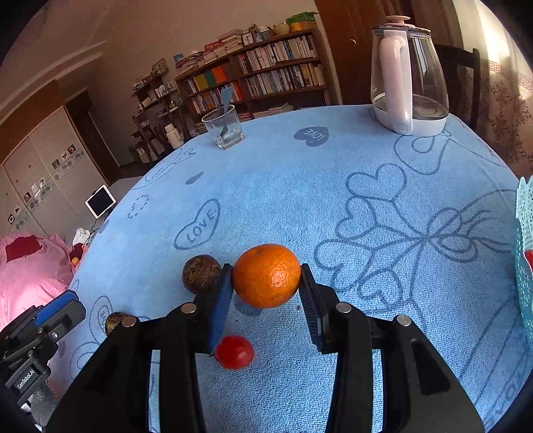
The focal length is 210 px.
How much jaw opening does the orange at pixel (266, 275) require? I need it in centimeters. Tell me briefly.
In reality, the orange at pixel (266, 275) is 4cm wide.

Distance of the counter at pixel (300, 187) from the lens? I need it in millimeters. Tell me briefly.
Measured from the camera, the counter at pixel (300, 187) is 240mm away.

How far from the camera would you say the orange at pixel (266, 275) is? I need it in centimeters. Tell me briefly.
The z-distance from the camera to the orange at pixel (266, 275) is 10cm.

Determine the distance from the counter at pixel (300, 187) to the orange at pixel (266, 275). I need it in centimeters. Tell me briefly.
The distance of the counter at pixel (300, 187) from the orange at pixel (266, 275) is about 16cm.

